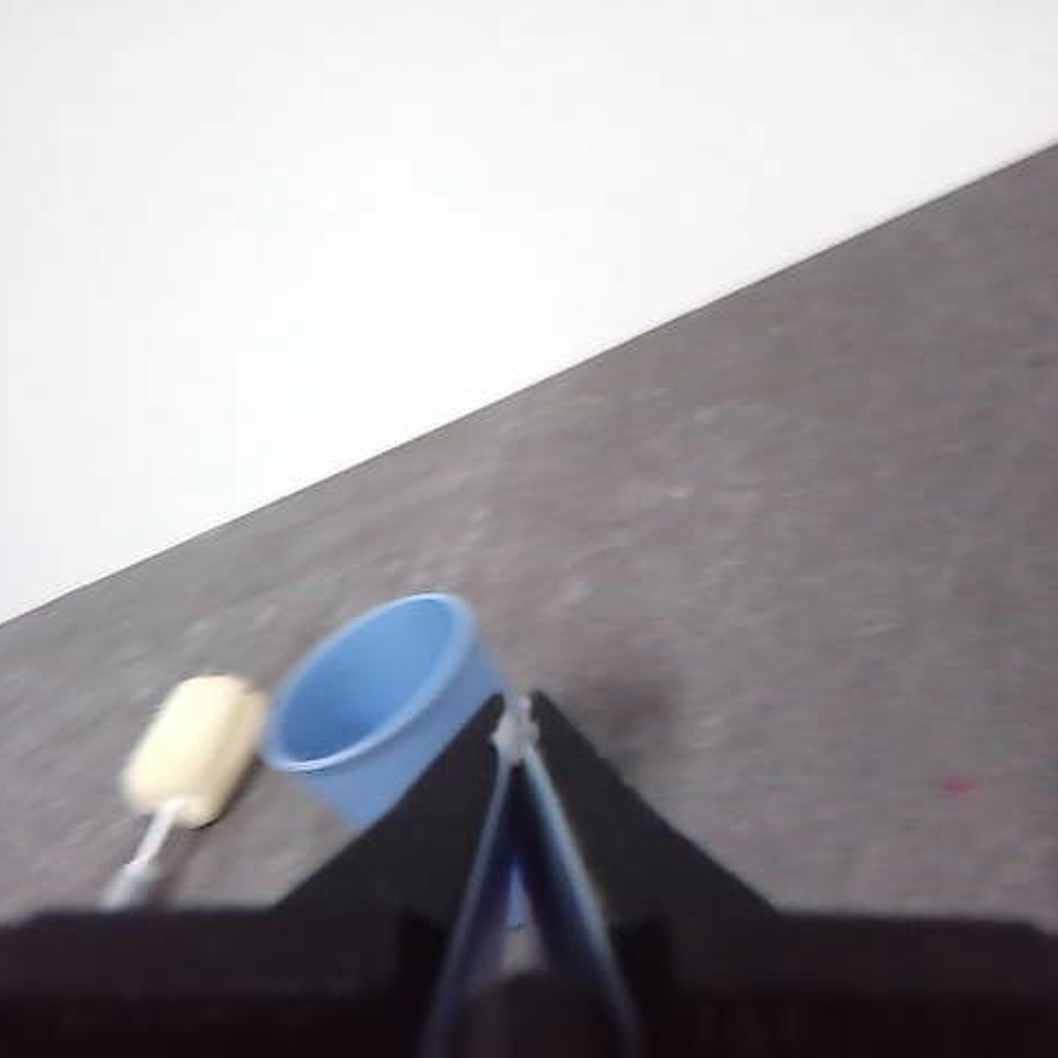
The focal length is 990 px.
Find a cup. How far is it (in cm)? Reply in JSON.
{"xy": [378, 704], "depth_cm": 38.4}
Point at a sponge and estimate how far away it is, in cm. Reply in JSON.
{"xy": [197, 746], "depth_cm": 52.5}
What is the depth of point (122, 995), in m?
0.05
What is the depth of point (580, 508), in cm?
60.3
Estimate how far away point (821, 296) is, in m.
0.67
